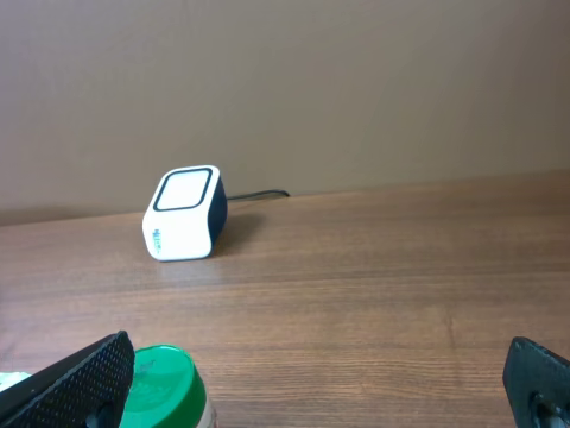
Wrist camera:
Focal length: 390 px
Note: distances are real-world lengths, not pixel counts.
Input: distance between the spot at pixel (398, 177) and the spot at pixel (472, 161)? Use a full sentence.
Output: The direct distance between the spot at pixel (398, 177) and the spot at pixel (472, 161) works out to 11.5 cm.
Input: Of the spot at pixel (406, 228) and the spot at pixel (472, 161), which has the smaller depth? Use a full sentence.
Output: Between the spot at pixel (406, 228) and the spot at pixel (472, 161), the one closer to the camera is the spot at pixel (406, 228).
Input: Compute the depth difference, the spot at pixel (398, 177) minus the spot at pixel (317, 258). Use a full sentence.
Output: The front-to-back separation from the spot at pixel (317, 258) back to the spot at pixel (398, 177) is 13.8 cm.
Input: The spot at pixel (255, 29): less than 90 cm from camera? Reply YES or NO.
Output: YES
